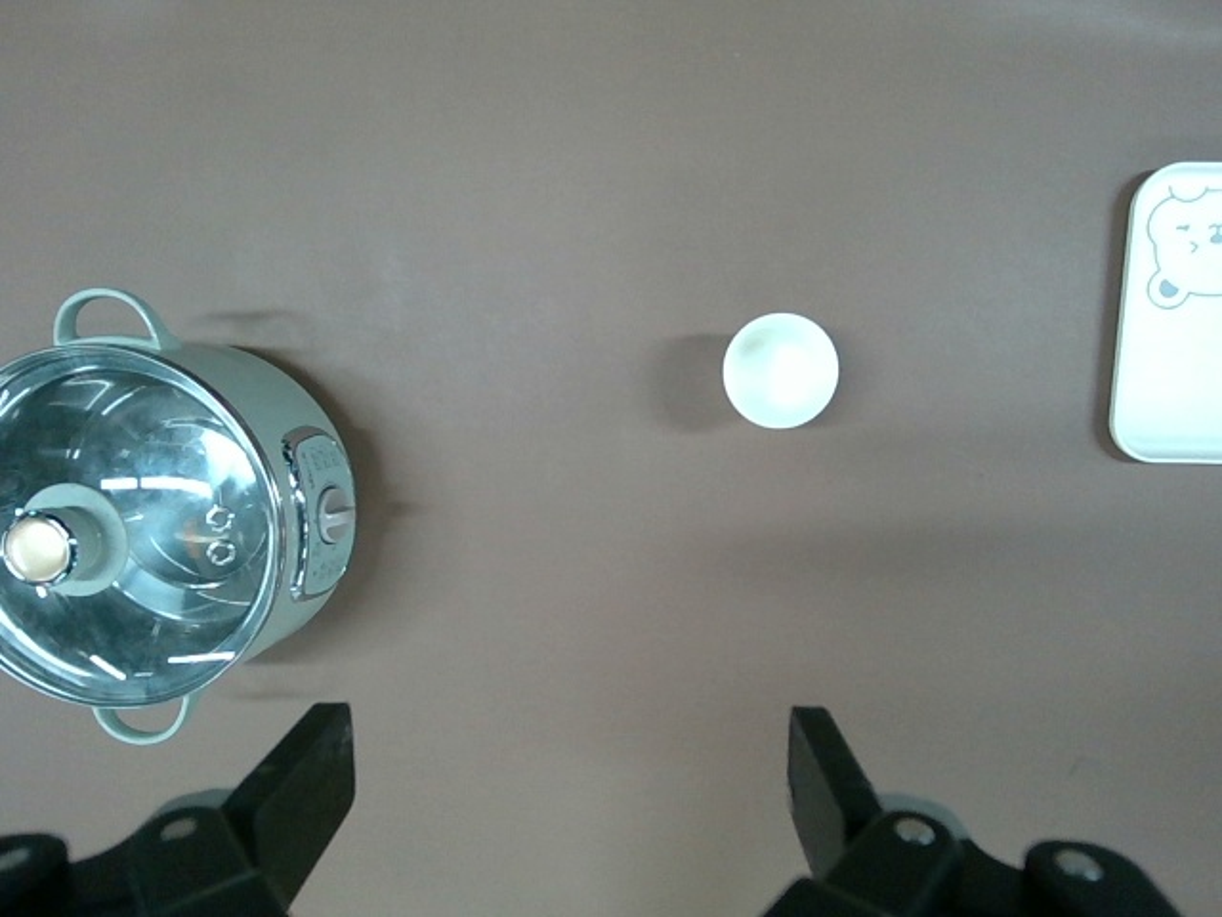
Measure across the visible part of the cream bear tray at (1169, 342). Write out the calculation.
True size ≈ 21.7 cm
Opposite edges: (1166, 169), (1166, 461)
Apparent size = 461 − 169 = 292 px
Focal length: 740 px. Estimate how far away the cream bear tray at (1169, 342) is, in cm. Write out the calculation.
Depth = focal length × true size ÷ apparent size = 740 × 21.7 ÷ 292 = 55.0 cm
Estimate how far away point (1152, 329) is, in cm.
55.7
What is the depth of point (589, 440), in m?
0.59
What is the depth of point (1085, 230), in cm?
55.6
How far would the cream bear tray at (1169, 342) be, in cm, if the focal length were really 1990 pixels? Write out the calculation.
Depth = focal length × true size ÷ apparent size = 1990 × 21.7 ÷ 292 = 147.9 cm
